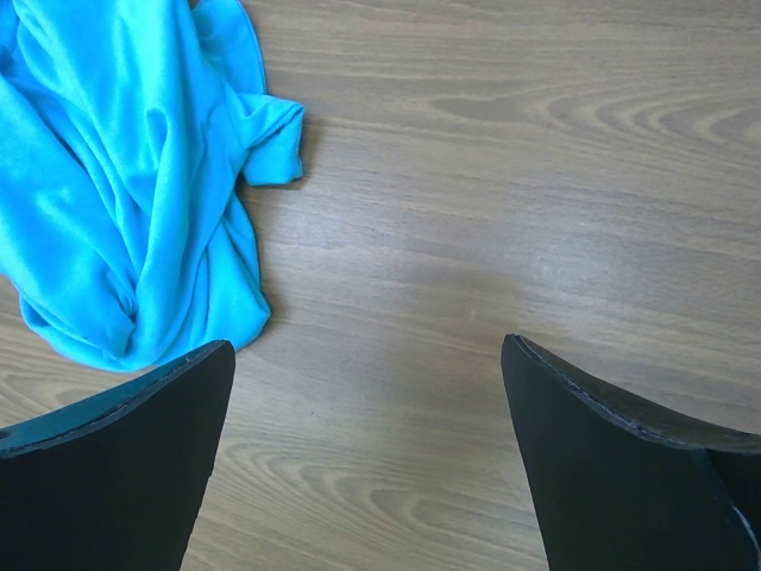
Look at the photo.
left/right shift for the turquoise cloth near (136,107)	left: 11.4 cm
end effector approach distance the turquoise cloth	13.2 cm
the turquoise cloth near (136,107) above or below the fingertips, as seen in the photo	above
